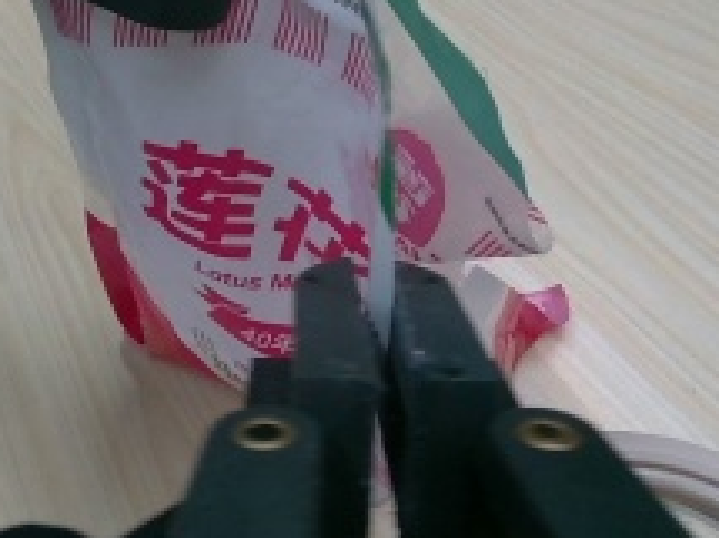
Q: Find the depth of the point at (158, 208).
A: 13.8 centimeters.
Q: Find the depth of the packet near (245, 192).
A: 13.1 centimeters.
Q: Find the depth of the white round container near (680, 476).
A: 12.6 centimeters.
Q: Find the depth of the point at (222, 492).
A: 6.0 centimeters.
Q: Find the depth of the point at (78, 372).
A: 24.2 centimeters.
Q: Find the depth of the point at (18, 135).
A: 31.6 centimeters.
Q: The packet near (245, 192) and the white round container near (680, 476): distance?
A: Best guess: 8.9 centimeters.
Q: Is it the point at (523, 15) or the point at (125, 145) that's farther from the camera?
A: The point at (523, 15) is further away.
